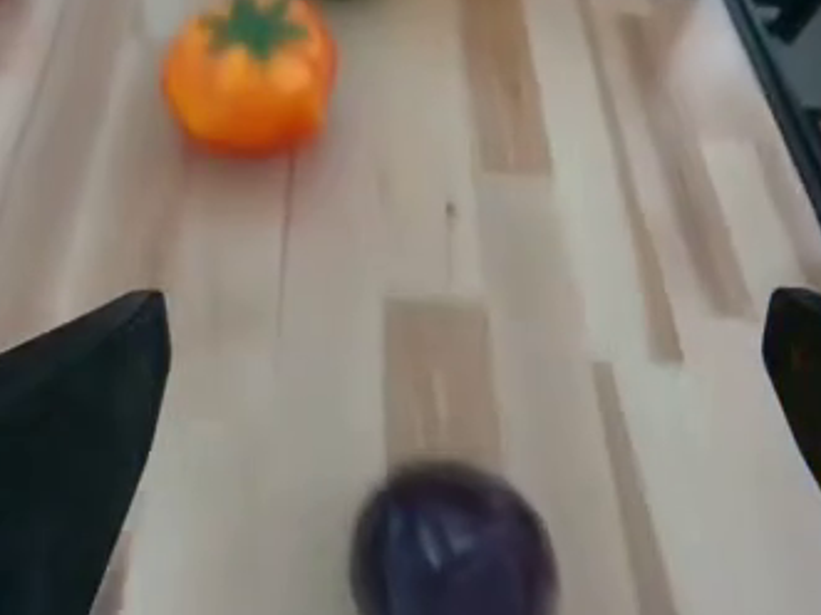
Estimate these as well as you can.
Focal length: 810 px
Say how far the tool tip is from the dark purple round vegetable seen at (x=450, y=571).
The gap is 14.9 cm.

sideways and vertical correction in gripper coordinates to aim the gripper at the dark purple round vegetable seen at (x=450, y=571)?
It's 0.5 cm right and 12.5 cm down.

